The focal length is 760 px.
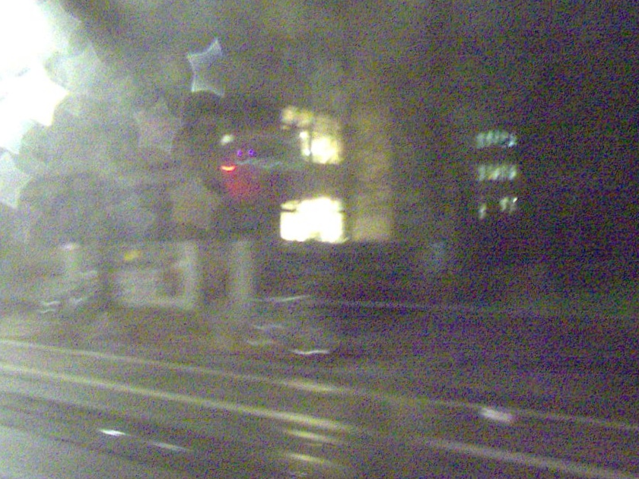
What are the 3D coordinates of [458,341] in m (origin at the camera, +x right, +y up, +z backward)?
(2.24, -1.62, -12.60)

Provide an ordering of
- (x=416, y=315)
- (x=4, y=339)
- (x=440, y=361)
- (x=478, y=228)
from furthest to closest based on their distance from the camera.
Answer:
1. (x=478, y=228)
2. (x=416, y=315)
3. (x=4, y=339)
4. (x=440, y=361)

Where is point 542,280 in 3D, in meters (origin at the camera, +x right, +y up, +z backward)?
(7.16, -1.27, -25.18)

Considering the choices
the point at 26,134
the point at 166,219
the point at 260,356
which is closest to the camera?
the point at 260,356

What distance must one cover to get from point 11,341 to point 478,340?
8.58 metres

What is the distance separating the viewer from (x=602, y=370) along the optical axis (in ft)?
32.0

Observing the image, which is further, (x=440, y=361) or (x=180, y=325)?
(x=180, y=325)

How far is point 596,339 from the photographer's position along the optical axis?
40.6 feet

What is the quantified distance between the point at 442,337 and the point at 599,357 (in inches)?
119

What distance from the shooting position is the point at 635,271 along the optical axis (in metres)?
33.3

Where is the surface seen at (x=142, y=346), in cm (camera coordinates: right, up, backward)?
(-294, -171, -1236)

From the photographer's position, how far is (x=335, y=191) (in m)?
11.4

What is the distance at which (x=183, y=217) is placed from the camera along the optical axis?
3212 cm

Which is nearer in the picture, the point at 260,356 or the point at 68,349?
the point at 260,356

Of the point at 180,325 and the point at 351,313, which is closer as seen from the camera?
the point at 180,325

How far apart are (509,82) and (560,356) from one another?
776cm

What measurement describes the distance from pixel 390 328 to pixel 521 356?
406 centimetres

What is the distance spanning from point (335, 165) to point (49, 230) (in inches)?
1241

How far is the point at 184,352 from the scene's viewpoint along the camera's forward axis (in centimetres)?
1173

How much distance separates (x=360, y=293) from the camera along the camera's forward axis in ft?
55.9

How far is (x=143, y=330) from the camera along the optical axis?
13152mm

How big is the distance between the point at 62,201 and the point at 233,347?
29774 mm

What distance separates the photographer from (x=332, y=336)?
11284 mm
